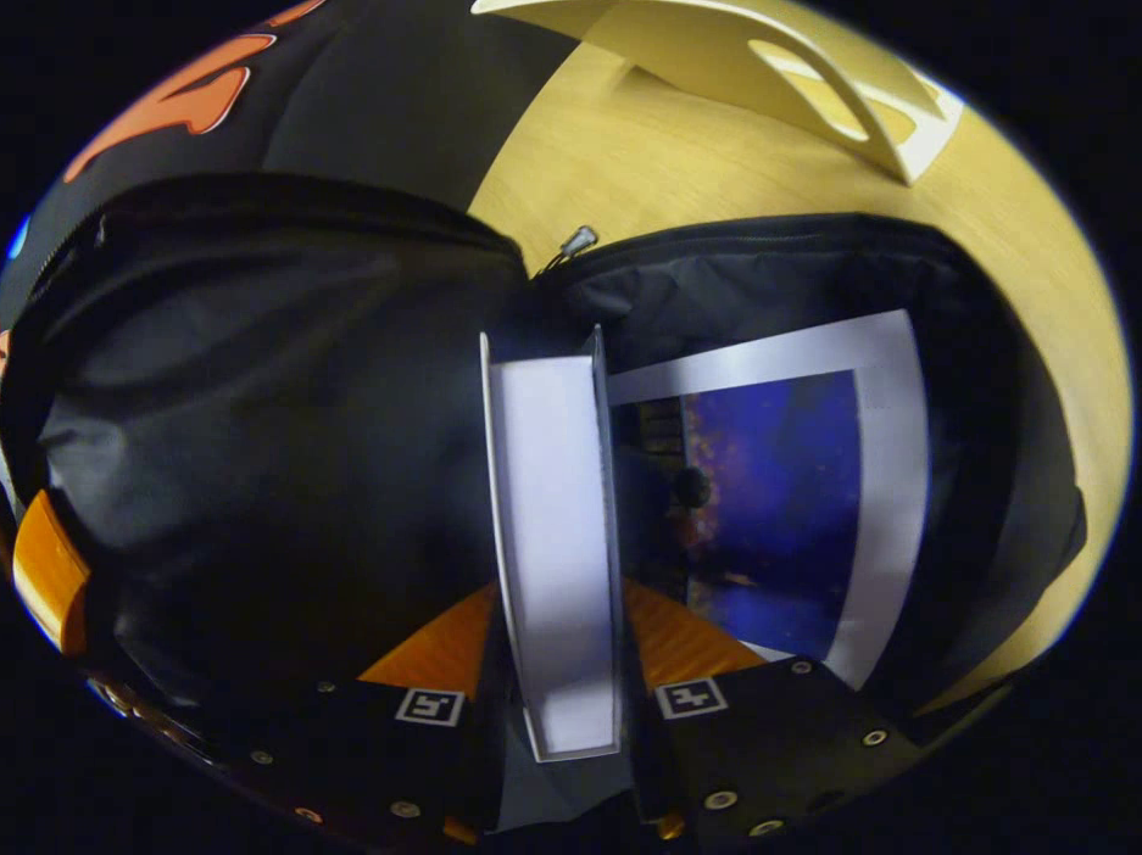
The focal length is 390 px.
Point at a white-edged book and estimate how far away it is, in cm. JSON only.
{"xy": [552, 526], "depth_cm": 11.2}
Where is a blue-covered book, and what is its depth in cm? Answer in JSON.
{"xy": [800, 490], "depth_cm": 12.1}
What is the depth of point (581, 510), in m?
0.114
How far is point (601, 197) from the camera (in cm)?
25.9
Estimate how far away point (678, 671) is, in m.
0.072
